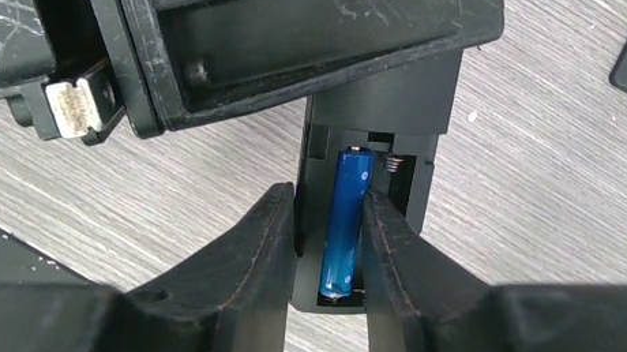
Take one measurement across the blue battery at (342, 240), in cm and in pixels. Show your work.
True size ≈ 4.2 cm
Opposite edges: (334, 299), (357, 148)
Size in the image = √((357 - 334)² + (299 - 148)²) = 153 px
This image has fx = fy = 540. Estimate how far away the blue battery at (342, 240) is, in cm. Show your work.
Distance from the camera = focal length · true size / size in the image = 540 · 4.2 / 153 = 14.8 cm
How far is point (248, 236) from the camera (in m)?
0.106
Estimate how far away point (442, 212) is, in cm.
30.0
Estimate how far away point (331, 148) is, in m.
0.135
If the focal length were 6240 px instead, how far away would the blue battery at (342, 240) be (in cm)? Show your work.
Distance from the camera = focal length · true size / size in the image = 6240 · 4.2 / 153 = 171.3 cm
